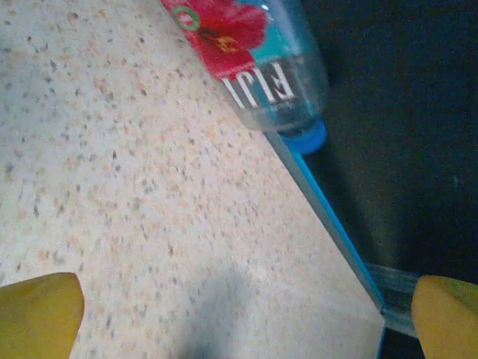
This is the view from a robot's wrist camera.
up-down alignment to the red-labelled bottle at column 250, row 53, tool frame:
4.3 centimetres up.
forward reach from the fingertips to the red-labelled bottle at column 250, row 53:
10.3 centimetres.
